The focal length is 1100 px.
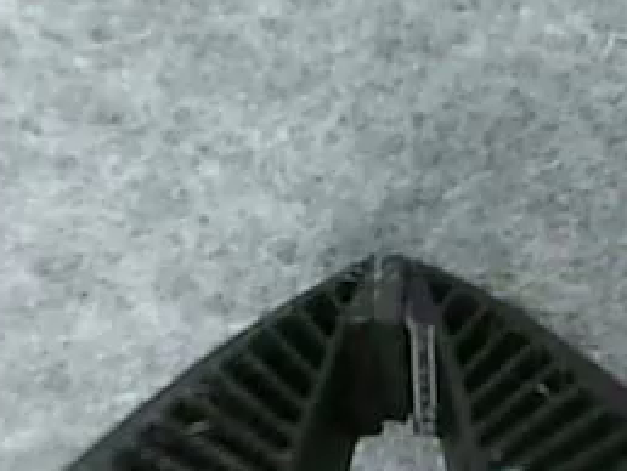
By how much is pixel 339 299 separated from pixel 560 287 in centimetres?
2.4

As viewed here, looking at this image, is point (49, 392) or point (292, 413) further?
point (49, 392)

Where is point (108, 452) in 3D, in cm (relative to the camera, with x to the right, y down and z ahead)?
(-1.7, 1.8, 9.8)

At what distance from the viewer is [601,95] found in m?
0.112

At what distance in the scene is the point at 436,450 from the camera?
0.127 metres

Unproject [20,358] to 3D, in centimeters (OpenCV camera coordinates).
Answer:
(-3.1, 1.3, 12.7)

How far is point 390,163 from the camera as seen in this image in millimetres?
116

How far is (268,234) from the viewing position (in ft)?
0.393

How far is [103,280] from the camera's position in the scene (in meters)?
0.123

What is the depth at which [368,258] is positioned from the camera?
120 mm

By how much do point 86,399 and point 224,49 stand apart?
42 mm

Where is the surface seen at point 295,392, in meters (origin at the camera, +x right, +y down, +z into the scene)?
(-0.002, 0.015, 0.108)

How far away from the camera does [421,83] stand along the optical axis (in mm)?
113

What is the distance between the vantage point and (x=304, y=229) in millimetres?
119

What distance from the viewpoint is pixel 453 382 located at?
10.2 cm

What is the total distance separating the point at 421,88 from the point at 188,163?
2.6cm

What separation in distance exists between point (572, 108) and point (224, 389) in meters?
0.044

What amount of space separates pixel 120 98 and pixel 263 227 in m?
0.020

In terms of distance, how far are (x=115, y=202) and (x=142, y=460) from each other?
32mm
